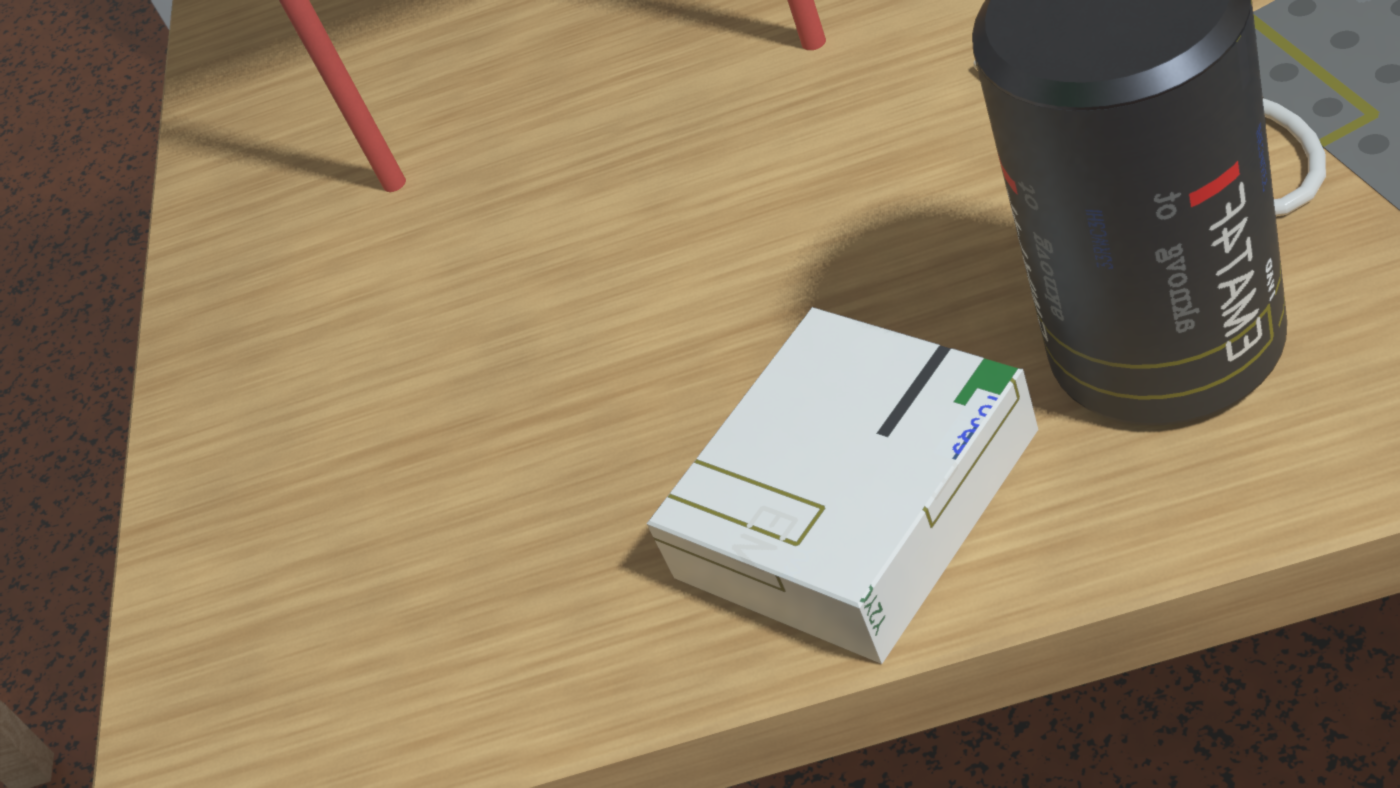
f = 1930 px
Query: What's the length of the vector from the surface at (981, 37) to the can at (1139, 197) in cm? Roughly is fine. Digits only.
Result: 5
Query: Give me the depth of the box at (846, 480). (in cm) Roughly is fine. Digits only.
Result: 51
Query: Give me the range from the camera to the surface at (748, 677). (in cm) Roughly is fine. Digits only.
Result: 51
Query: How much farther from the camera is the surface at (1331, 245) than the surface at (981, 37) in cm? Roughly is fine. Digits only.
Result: 9
